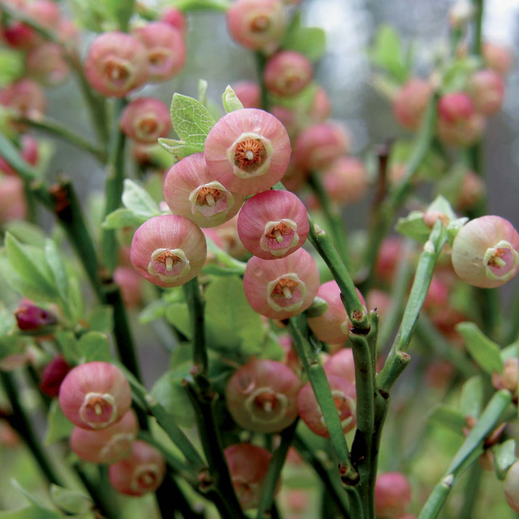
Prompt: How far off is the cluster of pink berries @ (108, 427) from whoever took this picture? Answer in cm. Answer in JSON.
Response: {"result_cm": 7.6}

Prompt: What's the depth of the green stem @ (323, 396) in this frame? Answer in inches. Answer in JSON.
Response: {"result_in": 2.7}

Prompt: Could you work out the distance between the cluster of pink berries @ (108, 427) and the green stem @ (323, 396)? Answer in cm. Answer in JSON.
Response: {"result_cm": 1.9}

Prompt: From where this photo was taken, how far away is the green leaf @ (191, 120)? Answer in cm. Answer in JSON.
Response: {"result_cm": 6.5}

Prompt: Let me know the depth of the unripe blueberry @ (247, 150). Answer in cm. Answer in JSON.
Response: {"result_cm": 6.1}

